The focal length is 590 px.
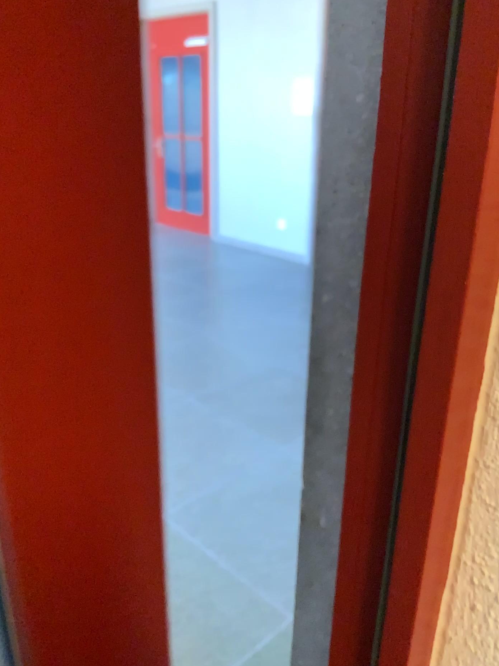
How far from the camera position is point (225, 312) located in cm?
461

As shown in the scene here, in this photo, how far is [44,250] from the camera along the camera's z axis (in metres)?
0.29

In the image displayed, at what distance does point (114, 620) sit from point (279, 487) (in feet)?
7.00

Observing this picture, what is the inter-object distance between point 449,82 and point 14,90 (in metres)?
0.18

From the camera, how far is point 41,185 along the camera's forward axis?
0.28 m

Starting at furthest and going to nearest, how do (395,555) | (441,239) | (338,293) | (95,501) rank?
(338,293) > (95,501) > (395,555) > (441,239)

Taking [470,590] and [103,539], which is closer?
[470,590]

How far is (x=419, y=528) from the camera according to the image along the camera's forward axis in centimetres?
28

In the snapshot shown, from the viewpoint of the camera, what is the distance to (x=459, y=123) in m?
0.22

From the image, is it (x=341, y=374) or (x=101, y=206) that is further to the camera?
(x=341, y=374)

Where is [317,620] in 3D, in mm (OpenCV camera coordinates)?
(54, 228, 471)

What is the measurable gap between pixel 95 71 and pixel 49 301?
0.11m

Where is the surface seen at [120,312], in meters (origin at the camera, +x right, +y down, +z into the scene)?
(-0.07, -0.01, 0.34)

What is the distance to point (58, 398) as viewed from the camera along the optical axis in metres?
0.32

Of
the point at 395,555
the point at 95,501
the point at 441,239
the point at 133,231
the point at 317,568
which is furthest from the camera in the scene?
the point at 317,568

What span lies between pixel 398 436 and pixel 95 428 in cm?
18

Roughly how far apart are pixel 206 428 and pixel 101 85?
8.85 feet

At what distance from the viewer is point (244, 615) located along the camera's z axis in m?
1.86

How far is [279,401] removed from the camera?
10.5ft

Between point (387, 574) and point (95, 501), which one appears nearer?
point (387, 574)

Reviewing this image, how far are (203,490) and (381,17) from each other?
2348 millimetres

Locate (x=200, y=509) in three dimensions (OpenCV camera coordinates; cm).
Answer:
(-19, 69, 232)

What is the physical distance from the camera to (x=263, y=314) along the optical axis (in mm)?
4479
